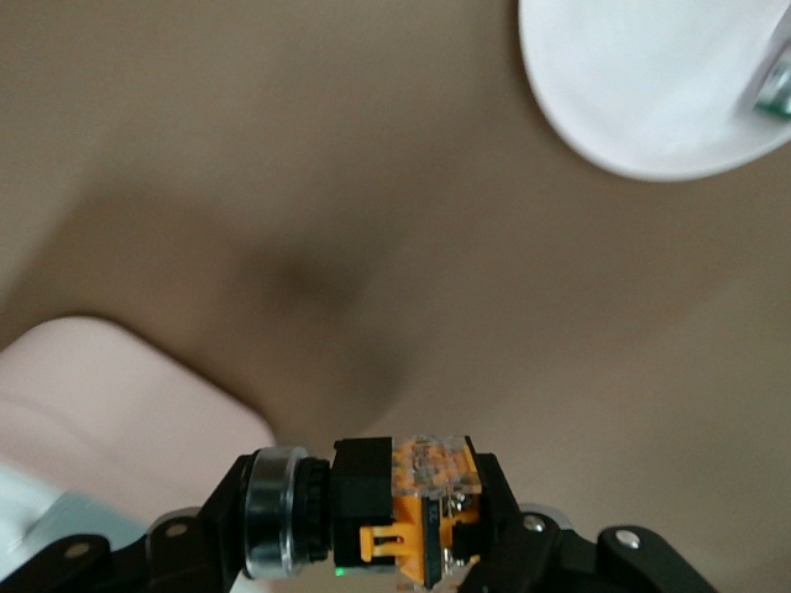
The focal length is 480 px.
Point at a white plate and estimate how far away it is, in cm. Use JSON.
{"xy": [647, 85], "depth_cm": 25.2}
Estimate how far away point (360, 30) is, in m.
0.241
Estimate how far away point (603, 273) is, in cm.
31.6
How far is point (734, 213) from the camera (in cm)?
29.4
